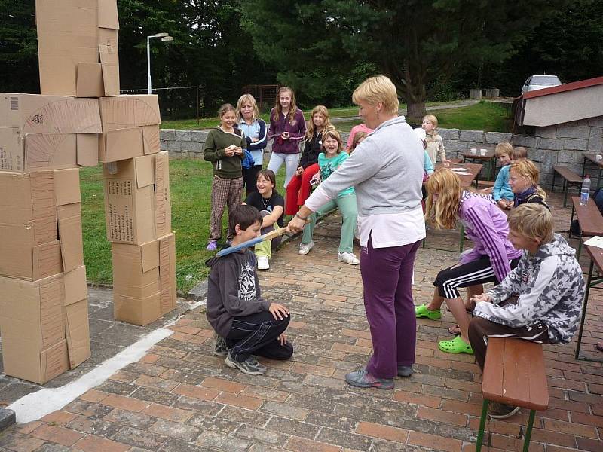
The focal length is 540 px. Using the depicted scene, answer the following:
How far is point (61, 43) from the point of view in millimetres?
3387

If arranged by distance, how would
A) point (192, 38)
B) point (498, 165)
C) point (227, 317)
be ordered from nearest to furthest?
point (227, 317)
point (498, 165)
point (192, 38)

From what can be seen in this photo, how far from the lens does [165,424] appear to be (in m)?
3.03

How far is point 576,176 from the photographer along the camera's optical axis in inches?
373

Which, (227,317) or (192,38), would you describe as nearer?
(227,317)

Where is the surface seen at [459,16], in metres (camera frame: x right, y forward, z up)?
(3.91, 13.38, 5.19)

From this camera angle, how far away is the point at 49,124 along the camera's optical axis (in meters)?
3.25

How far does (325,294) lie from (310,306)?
350 mm

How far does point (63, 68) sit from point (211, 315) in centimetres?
184

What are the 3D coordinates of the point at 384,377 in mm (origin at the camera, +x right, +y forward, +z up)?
(529, 3463, -968)

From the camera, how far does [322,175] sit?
21.3ft

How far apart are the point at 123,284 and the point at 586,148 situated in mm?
9577

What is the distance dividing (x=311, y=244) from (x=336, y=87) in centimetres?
1152

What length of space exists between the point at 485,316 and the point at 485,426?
0.62 m

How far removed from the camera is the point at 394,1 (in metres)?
13.7

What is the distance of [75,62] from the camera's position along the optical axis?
3.40 m

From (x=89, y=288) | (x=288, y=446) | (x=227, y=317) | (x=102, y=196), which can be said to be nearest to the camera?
(x=288, y=446)

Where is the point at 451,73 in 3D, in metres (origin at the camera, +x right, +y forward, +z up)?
(4.39, 15.77, 4.45)

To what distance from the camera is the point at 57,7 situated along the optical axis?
11.1ft

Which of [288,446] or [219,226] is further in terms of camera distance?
[219,226]

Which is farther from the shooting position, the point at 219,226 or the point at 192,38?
the point at 192,38

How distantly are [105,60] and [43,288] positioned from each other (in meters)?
1.51

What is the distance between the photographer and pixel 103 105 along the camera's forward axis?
3.59 meters
